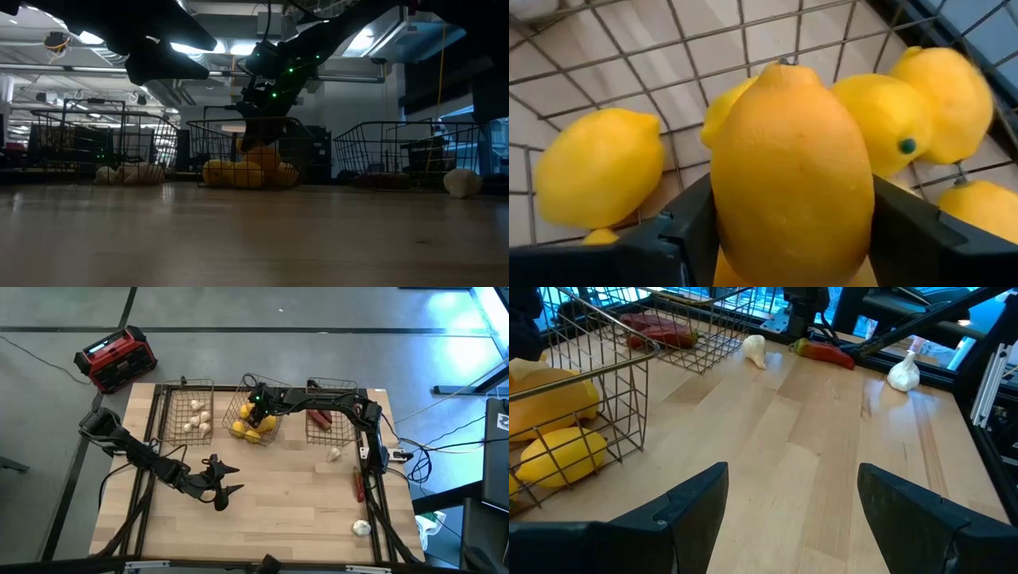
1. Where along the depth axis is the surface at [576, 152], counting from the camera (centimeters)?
13.9
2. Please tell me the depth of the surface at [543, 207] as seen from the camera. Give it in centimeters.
14.3
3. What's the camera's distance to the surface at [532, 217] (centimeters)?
17.2
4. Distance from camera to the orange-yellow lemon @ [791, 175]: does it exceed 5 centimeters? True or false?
true
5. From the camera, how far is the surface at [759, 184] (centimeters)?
7.9
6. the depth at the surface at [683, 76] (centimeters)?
19.9
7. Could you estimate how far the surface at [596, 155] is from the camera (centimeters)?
14.0
